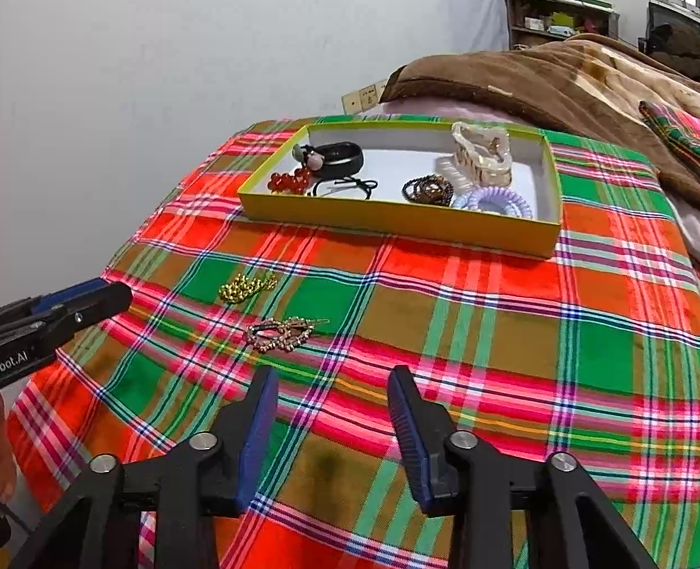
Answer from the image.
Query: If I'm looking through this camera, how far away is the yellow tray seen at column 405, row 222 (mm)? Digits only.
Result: 253
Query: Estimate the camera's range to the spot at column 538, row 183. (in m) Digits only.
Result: 0.280
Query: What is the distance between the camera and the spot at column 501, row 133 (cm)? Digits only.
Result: 27.1
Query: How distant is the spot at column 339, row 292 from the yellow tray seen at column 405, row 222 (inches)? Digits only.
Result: 2.9
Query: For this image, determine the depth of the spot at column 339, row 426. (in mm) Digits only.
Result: 175
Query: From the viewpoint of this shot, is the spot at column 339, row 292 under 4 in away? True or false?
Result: False.
